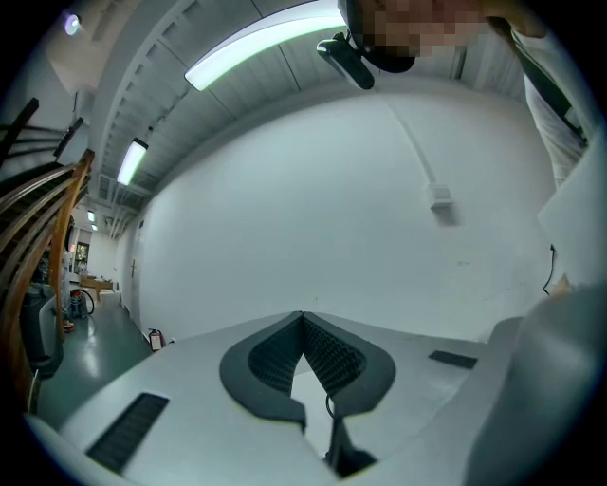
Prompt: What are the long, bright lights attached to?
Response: The ceiling

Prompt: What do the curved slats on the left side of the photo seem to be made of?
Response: They seem to be made of wood.

Prompt: ok so the spot at (373, 271) and the white wall at pixel (312, 210), which one is further away from the camera in this shot
Tell me briefly.
Response: The white wall at pixel (312, 210), by depth.

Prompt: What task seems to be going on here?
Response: No clear task; the gripper is empty

Prompt: For the spot at (176, 212) and the spot at (203, 192), which is farther from the camera? Answer in a sentence.
Response: The spot at (176, 212) is deeper.

